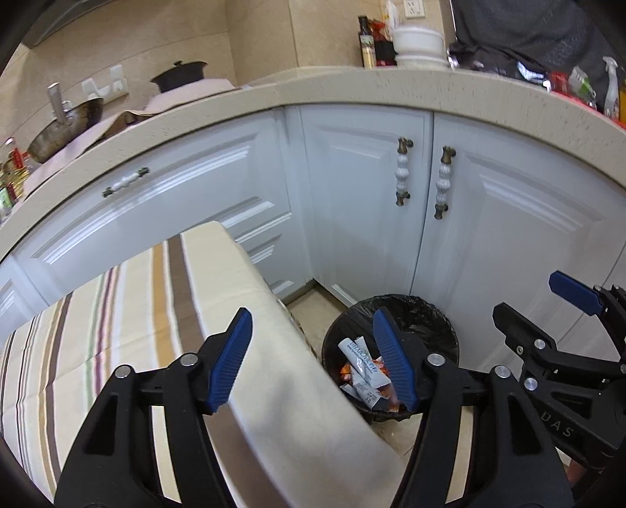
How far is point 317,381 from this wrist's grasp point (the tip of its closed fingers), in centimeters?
8.2

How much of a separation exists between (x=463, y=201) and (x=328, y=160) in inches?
12.56

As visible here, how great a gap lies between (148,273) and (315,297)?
0.73m

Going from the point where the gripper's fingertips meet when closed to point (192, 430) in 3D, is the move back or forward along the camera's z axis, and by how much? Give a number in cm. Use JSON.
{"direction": "back", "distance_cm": 8.6}

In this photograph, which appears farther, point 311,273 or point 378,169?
point 311,273

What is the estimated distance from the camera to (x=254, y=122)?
0.52 metres

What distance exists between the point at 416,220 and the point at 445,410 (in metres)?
0.40

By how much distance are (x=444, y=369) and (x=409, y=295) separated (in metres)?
0.46

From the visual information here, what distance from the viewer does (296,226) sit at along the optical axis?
0.76 m

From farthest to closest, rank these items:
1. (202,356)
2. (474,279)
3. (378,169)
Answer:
(378,169), (474,279), (202,356)

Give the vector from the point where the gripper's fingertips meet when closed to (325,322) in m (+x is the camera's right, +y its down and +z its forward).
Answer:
(0.042, 0.230, 0.752)

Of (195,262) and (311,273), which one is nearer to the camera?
(195,262)

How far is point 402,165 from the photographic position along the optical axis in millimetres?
342

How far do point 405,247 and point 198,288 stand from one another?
0.38m

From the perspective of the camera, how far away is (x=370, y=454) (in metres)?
0.12

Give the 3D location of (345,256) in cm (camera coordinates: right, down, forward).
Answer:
(8.7, 1.2, 67.2)

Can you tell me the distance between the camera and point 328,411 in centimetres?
15.2

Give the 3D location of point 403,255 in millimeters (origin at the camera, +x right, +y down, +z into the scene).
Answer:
(186, 7, 481)

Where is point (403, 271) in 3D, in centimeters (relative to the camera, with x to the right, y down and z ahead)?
(19.5, 4.2, 50.2)

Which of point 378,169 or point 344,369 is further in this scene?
point 344,369

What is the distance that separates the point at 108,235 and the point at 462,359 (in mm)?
871

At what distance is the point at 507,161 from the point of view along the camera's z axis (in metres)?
0.22

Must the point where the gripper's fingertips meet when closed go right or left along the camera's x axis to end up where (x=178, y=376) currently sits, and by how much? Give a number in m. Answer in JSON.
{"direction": "left", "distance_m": 0.045}

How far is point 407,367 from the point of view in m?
0.07

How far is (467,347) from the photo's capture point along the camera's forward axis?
16.80 inches

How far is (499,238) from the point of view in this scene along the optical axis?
28.4cm

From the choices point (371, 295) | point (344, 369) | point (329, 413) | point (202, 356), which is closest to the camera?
point (202, 356)
